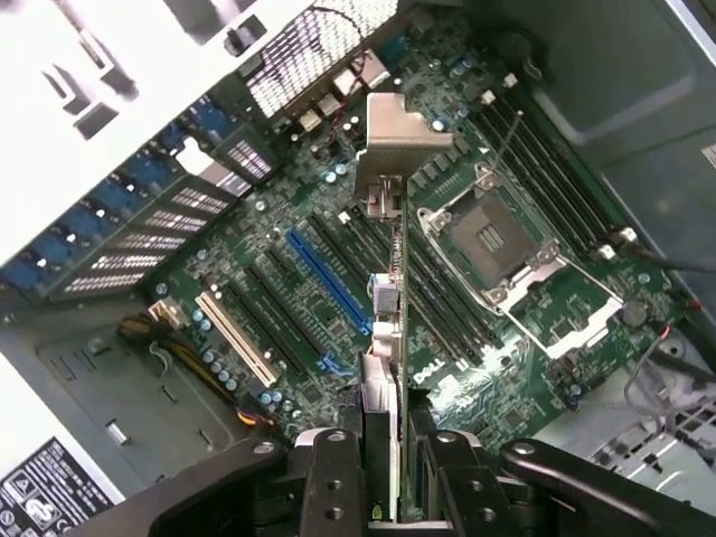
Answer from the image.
Could you estimate how far the surface at x=578, y=276 is from the camera? In centimetres, please. Just the number. Answer: 33.5
Q: distance between the surface at x=22, y=142 and the surface at x=637, y=280? In centimetres, please. Just the number. Answer: 49.4
Depth reading at the surface at x=606, y=201? In centimetres, please. Just the number. Answer: 33.2
What's the distance to the surface at x=314, y=393 from the camera position? In centimetres, please. Just the number. Answer: 33.8
Let me know the depth of the surface at x=22, y=142. In centimetres, please. Just the number. Answer: 34.7
the depth at the surface at x=637, y=280? In centimetres, please. Just the number. Answer: 33.5
Please report the distance between the lens and the surface at x=665, y=341. In centimetres, please. Just the number. Answer: 35.0
What distance is there between the surface at x=554, y=371 and the surface at x=314, y=393? In centimetres, please. Just the number. Answer: 18.4
